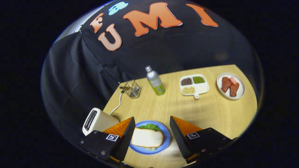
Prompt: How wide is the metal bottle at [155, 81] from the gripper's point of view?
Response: ~2.3in.

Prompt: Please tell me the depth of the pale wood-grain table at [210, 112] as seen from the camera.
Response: ~9.2in.

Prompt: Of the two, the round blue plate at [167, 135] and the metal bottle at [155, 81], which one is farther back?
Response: The metal bottle.

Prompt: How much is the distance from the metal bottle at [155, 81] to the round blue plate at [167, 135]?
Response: ~11.0in.

